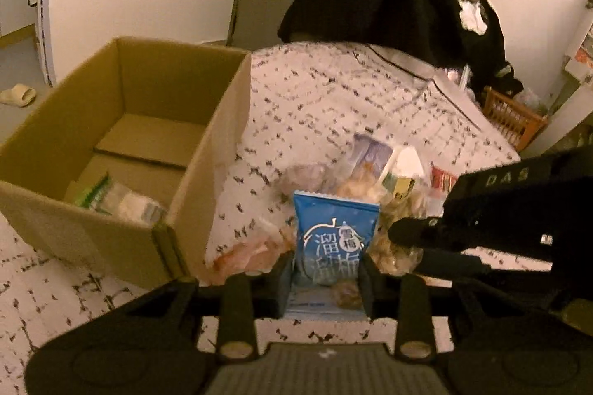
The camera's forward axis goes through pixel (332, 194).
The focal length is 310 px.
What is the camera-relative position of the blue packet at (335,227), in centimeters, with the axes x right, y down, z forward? 0.4, 1.8, 13.9
